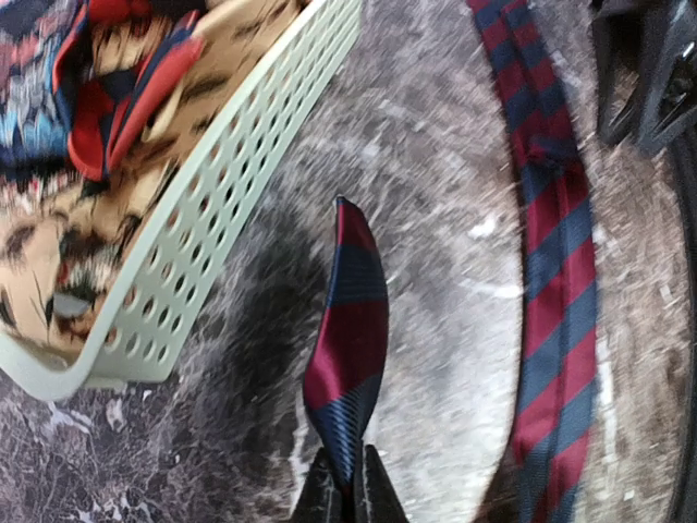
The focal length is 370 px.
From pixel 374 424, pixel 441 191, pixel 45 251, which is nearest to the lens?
pixel 45 251

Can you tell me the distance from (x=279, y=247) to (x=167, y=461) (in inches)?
4.86

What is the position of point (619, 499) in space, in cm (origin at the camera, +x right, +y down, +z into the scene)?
(16.0, 13.5, 14.1)

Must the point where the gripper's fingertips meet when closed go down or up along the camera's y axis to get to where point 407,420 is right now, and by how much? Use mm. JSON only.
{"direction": "down", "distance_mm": 19}

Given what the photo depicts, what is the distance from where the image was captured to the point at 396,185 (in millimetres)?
206

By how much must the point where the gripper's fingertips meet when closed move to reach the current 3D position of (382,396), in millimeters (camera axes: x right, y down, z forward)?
(18, 8, 73)

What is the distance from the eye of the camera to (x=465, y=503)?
0.15 m

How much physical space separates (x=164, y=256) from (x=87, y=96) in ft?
0.35

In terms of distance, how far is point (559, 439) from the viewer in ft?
0.50

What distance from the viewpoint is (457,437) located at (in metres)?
0.16

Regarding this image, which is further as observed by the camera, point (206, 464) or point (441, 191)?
point (441, 191)

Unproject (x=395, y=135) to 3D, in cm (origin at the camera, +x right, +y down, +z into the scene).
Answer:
(3.5, -7.8, 21.9)

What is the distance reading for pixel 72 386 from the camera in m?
0.08

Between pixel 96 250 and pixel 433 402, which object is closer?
pixel 96 250

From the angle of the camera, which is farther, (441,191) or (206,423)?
(441,191)

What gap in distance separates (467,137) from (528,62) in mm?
114

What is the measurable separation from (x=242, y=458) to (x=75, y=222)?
0.13 meters

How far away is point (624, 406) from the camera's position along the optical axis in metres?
0.16

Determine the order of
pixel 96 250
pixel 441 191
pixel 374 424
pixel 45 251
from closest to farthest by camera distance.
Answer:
pixel 45 251 → pixel 96 250 → pixel 374 424 → pixel 441 191

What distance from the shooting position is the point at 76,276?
131 mm

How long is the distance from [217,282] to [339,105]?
0.444 ft

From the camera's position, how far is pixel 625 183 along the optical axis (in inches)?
8.42

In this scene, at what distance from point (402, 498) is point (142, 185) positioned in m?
0.19

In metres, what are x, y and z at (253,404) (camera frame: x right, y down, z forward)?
(-0.040, 0.066, 0.163)

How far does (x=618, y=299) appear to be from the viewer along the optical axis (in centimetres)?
18.3

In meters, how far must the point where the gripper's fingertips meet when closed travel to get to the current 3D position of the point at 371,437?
0.07

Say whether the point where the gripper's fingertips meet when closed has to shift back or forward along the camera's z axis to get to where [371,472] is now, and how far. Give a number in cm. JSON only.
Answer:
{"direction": "back", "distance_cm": 1.8}
